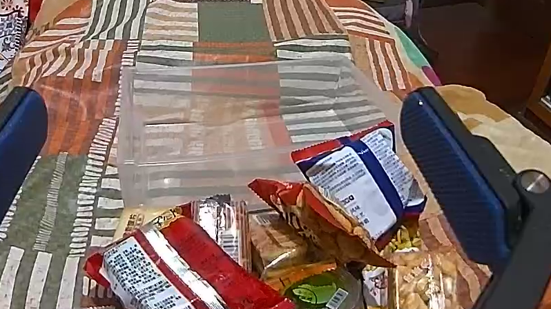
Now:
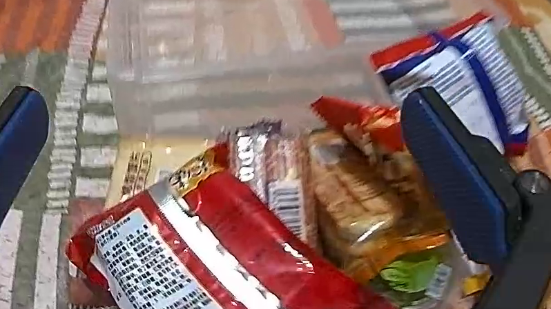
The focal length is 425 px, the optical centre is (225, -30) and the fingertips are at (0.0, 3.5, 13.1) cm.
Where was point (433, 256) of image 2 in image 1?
[334, 282]
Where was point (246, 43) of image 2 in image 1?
[219, 153]
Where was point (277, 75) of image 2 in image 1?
[241, 175]
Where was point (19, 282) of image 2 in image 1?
[46, 297]
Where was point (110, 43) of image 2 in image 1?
[119, 151]
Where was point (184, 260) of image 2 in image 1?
[157, 264]
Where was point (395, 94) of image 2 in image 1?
[310, 177]
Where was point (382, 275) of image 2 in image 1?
[294, 291]
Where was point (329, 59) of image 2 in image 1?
[281, 164]
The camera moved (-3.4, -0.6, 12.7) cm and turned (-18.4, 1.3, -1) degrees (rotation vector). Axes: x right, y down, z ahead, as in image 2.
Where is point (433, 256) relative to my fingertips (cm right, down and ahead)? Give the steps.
Match in image 1: (334, 282)
Lens distortion: too large to triangulate
Estimated depth ~ 14.9 cm
Right of the camera ~ 9.9 cm
Down from the camera ~ 13.6 cm
From the fingertips = (right, down, depth) - fingertips = (9.9, 13.6, 14.9) - (0.0, 3.5, 13.1) = (9.9, 10.1, 1.8) cm
Between the fingers? no
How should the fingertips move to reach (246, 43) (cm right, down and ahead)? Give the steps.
Match in image 1: (219, 153)
Lens distortion: large, but it has little effect on this depth
With the camera's turn undone = (219, 153) rotated by (18.4, -1.3, 1) degrees = (208, 6)
Shift in x = 208 - 246 = -38 px
Pixels from centre = 208 - 225 = -17 px
Depth = (focal length * move right - pixels from centre * move ahead) / shift = (425 * (-3.4) - (-17) * 12.7) / (-38) = (-1445 - (-215.9)) / (-38) = -1229.1 / (-38) = 32.3 cm
Right of the camera = (x - centre x) * depth / focal length = (246 - 225) * 32.3 / 425 = 1.6 cm
Down from the camera = (y - centre y) * depth / focal length = (43 - (-30)) * 32.3 / 425 = 5.5 cm
From the fingertips = (right, down, depth) - fingertips = (1.6, 5.5, 32.3) - (0.0, 3.5, 13.1) = (1.6, 2.0, 19.2) cm
Between the fingers? no
